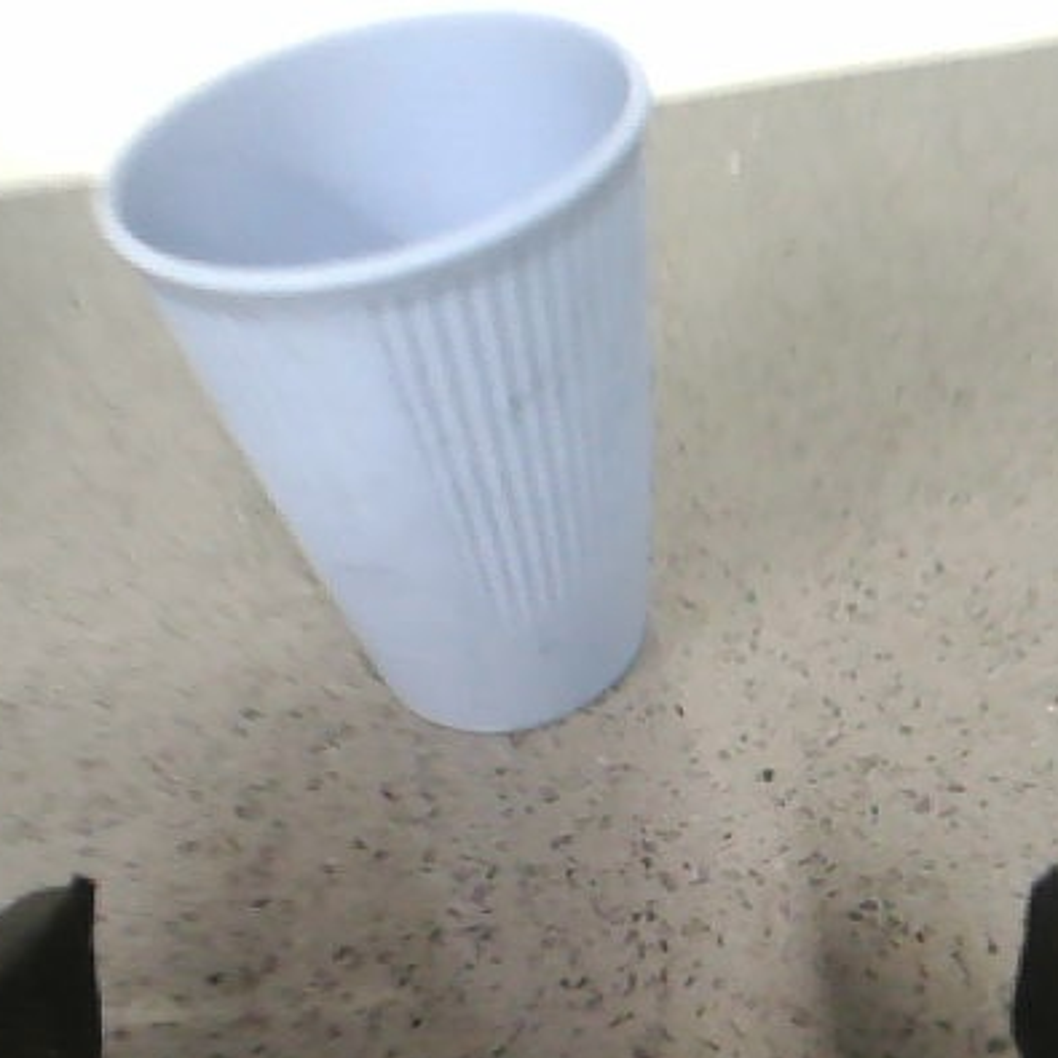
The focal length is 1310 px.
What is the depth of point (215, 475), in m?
0.328
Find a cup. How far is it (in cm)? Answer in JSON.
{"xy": [379, 229], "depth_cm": 23.4}
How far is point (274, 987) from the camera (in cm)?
22.0
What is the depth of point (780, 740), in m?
0.239
